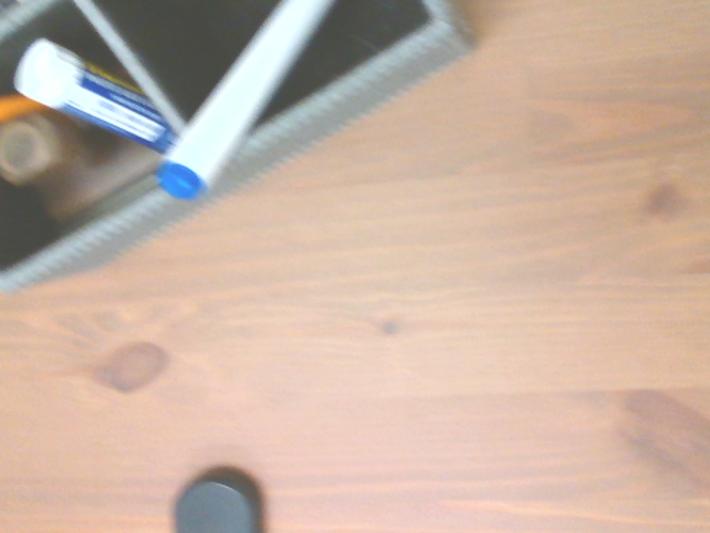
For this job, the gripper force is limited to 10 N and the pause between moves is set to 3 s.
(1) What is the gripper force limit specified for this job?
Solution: 10 N
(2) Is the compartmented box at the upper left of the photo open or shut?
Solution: Open
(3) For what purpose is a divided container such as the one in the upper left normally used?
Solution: It is normally used to store small items and keep them organised in separate sections.
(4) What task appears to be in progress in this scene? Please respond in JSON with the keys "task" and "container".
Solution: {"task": "sorting or picking up small desk items", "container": "compartmented organiser"}
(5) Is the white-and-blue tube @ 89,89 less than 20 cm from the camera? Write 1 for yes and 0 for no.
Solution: 0
